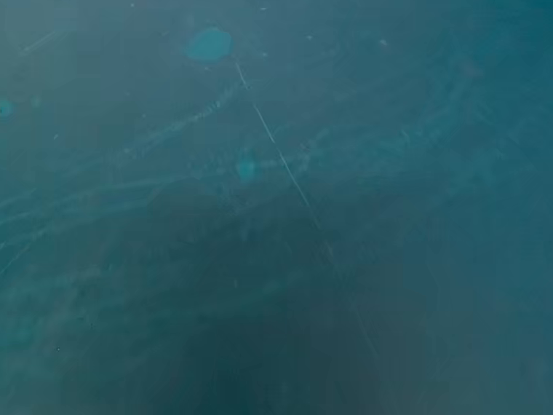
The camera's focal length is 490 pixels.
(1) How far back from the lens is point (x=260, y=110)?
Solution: 202 millimeters
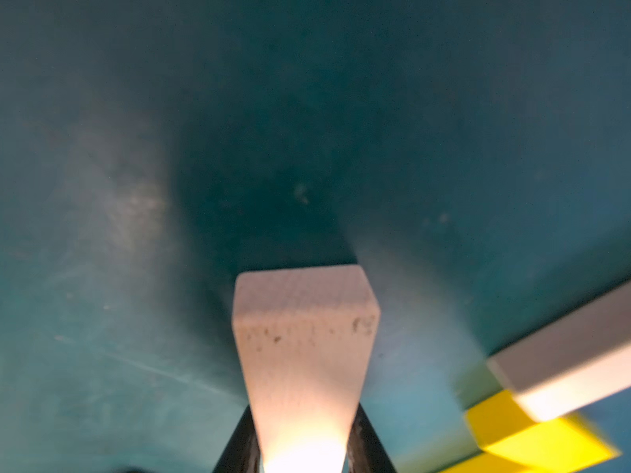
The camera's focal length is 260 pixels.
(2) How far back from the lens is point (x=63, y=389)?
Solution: 74 millimeters
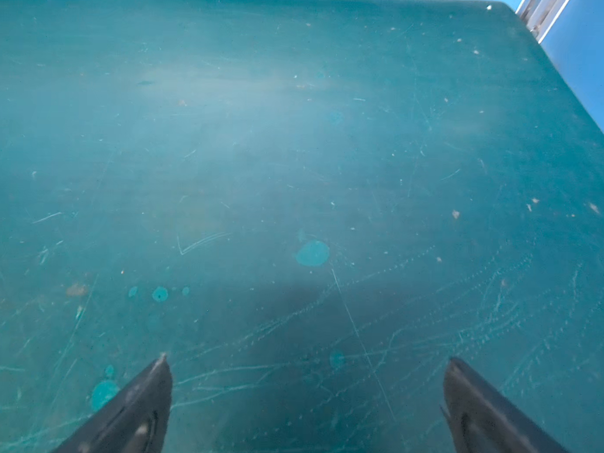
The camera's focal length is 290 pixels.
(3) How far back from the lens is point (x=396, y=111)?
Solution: 252 millimeters
